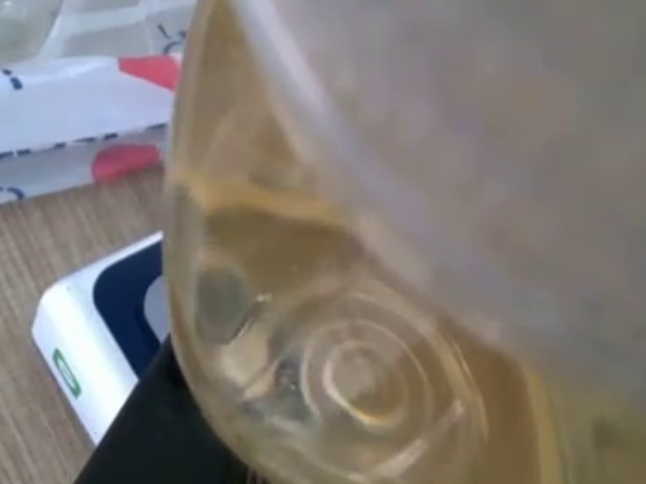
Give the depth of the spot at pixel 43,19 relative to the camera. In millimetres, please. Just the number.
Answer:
281
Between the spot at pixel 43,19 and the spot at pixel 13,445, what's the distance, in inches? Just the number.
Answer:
7.2
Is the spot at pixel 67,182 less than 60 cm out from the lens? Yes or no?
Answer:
Yes.
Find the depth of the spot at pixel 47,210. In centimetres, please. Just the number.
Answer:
25.5
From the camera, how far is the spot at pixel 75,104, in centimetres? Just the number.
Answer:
20.6
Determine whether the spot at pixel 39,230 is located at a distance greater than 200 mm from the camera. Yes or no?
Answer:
Yes.
